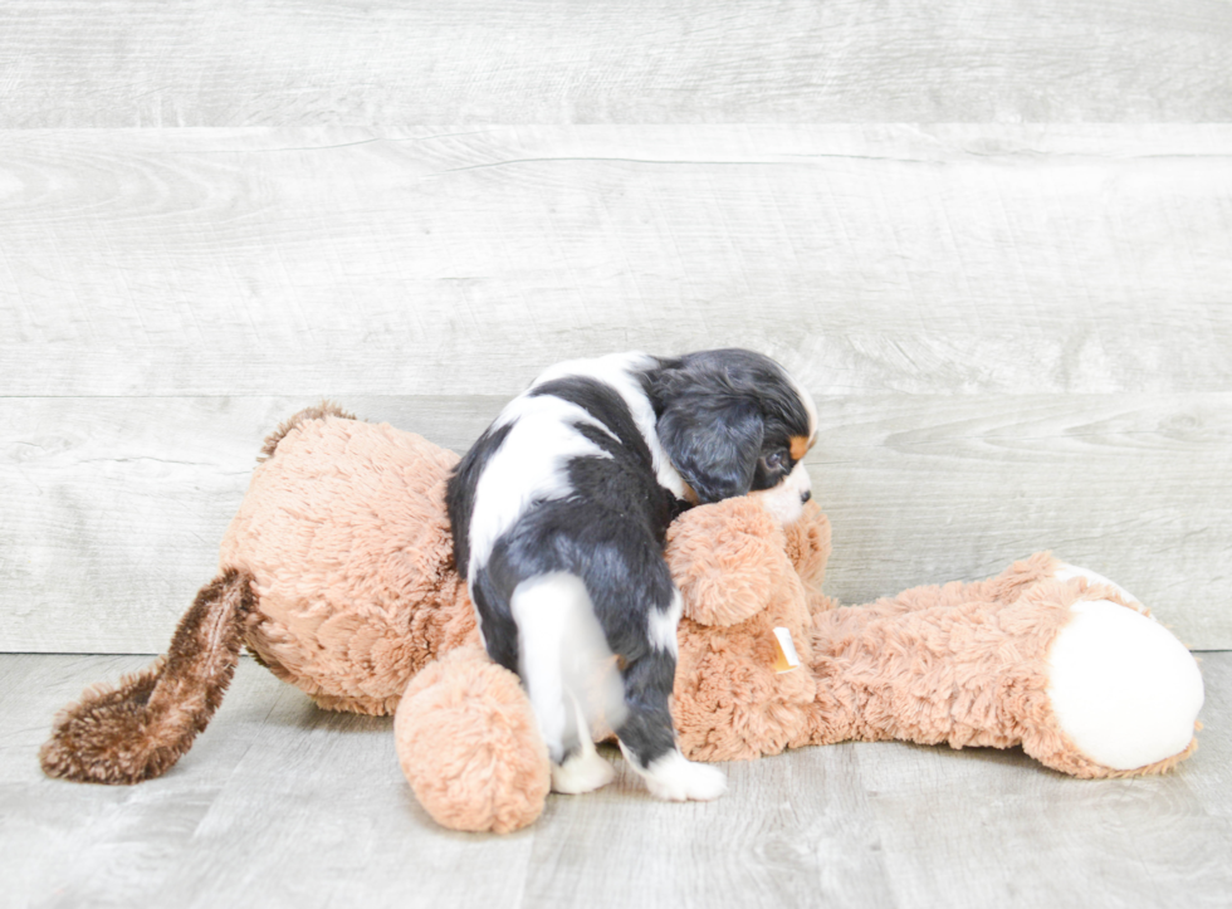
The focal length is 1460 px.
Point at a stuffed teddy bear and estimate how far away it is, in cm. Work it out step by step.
Position in the image: (736, 634)
Endpoints: (84, 695), (1193, 678)
Size in pixels = √((1193 - 84)² + (695 - 678)²) = 1109 px
True size ≈ 71.0 cm
Depth = focal length × true size / size in pixels = 1460 × 71.0 / 1109 = 93.5 cm
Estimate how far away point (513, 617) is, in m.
0.850
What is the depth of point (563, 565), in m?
0.836
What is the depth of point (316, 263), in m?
1.095
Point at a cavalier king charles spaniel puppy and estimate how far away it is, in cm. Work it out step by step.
Position in the image: (609, 538)
Endpoints: (552, 787), (673, 357)
Size in pixels = √((673 - 552)² + (787 - 357)²) = 447 px
True size ≈ 26.6 cm
Depth = focal length × true size / size in pixels = 1460 × 26.6 / 447 = 86.9 cm
